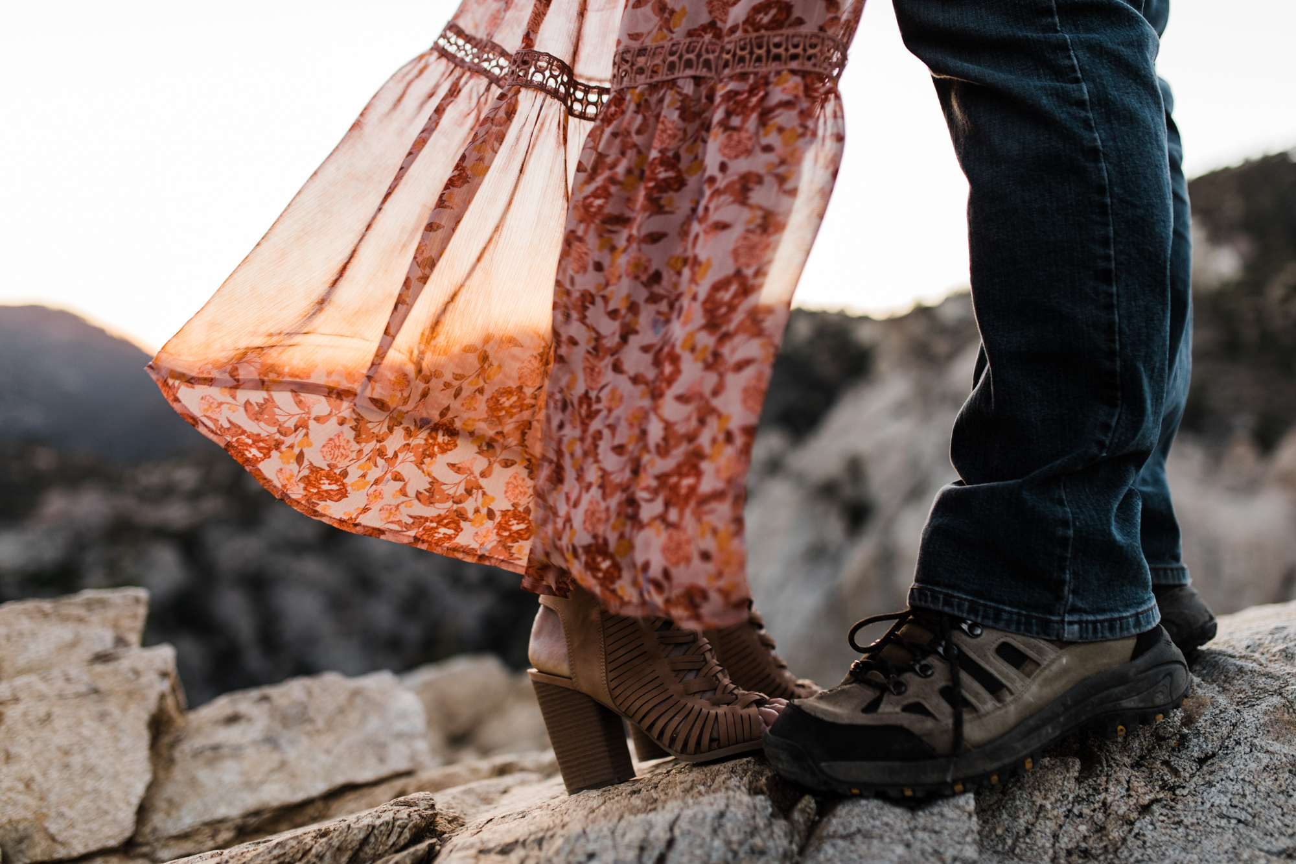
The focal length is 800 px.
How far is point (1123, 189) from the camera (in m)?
0.54
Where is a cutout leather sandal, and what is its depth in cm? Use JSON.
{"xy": [635, 694], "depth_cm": 62.3}
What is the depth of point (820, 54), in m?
0.52
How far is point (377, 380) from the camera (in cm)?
66.6
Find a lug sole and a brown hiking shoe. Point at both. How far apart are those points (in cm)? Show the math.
Lug sole: at (998, 752), depth: about 53.7 cm
Brown hiking shoe: at (967, 707), depth: about 54.2 cm
Offset across the image: about 3.4 cm
Depth offset = 54.2 - 53.7 = 0.5 cm
Total distance = sqrt(offset across the image^2 + depth offset^2) = sqrt(3.4^2 + 0.5^2) = 3.4 cm
